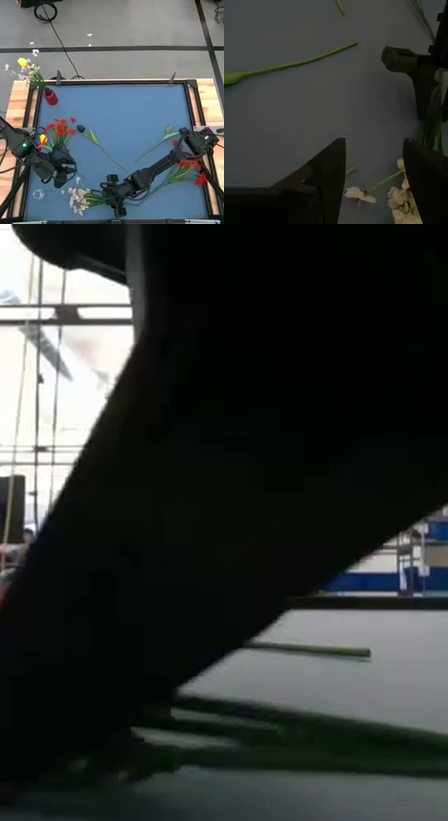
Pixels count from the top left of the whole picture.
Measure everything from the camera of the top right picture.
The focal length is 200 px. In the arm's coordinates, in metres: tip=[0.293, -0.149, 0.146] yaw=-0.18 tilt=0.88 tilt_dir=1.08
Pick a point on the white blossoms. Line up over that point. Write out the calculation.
White blossoms: at (400, 198)
Spot straight below the gripper: (324, 184)
Offset right in the image ≈ 0.090 m
Offset up in the image ≈ -0.013 m
Image right, in the arm's axes = (cos(yaw), sin(yaw)) = (cos(-0.18), sin(-0.18)) = (0.984, -0.179)
Image up, in the arm's axes = (-sin(yaw), cos(yaw)) = (0.179, 0.984)
Move = offset right * image right + offset up * image up = 0.090 * (0.984, -0.179) + (-0.013) * (0.179, 0.984) = (0.086, -0.029) m
New position = tip + move = (0.293, -0.149) + (0.086, -0.029) = (0.379, -0.178) m
Distance to move = sqrt(0.086^2 + (-0.029)^2) = 0.091 m
Lined up before moving (within 0.02 m)? 0.091 >= 0.02, so no
